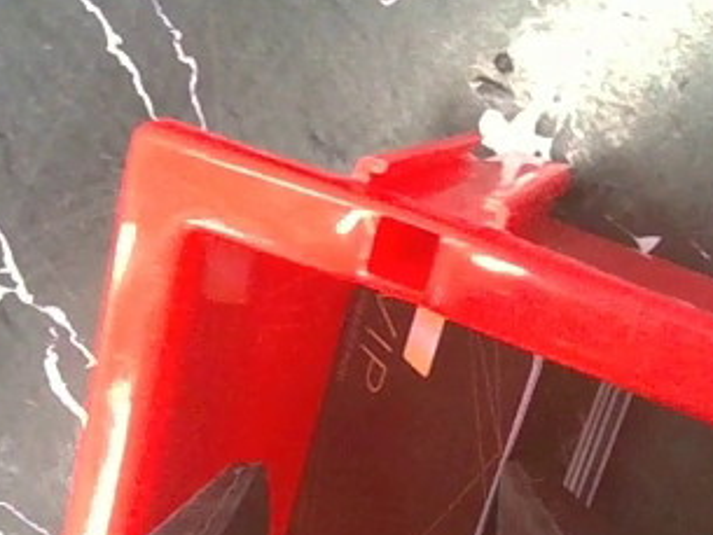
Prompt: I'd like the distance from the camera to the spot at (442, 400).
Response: 16.7 centimetres.

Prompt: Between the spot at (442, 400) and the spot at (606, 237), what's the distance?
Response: 4.2 centimetres.

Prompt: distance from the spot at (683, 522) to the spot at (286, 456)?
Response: 7.4 centimetres.

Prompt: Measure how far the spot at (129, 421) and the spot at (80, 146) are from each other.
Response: 9.2 centimetres.

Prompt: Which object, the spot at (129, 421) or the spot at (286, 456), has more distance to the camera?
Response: The spot at (286, 456).

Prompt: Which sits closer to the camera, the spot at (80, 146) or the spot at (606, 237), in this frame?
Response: The spot at (606, 237).

